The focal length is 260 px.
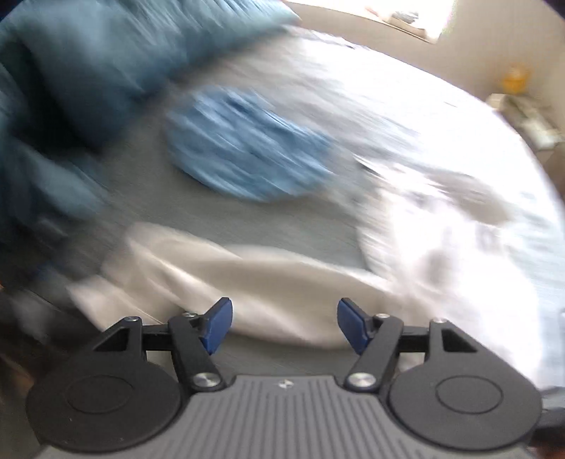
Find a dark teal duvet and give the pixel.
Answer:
(88, 71)

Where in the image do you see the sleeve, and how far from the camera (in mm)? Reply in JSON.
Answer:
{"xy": [268, 286], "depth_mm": 261}

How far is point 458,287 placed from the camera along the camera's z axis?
0.342m

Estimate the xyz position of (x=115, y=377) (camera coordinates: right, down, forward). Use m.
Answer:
(-0.046, 0.034, 0.056)

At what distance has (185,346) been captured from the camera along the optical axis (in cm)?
7.8

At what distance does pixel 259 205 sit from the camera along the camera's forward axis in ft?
1.171

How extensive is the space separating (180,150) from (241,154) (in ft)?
0.329

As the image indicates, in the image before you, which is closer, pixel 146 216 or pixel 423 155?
pixel 146 216

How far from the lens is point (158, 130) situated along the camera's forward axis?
401mm

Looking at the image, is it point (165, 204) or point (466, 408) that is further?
point (165, 204)

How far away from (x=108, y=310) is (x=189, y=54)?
0.515 metres

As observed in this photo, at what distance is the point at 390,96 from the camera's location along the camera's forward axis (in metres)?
0.636

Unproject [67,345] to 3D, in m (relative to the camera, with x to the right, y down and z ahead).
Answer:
(-0.229, 0.100, 0.199)

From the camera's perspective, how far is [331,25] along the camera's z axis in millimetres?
1326

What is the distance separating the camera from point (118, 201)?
323 mm

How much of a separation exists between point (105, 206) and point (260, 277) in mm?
256

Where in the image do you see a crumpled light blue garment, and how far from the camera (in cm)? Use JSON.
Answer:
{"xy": [244, 144], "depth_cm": 37.9}

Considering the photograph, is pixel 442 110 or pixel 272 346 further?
pixel 442 110

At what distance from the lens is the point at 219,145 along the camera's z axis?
14.75 inches

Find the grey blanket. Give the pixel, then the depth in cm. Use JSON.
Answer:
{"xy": [226, 226], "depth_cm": 33.2}

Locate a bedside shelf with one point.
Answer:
[530, 117]

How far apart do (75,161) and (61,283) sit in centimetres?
18.8
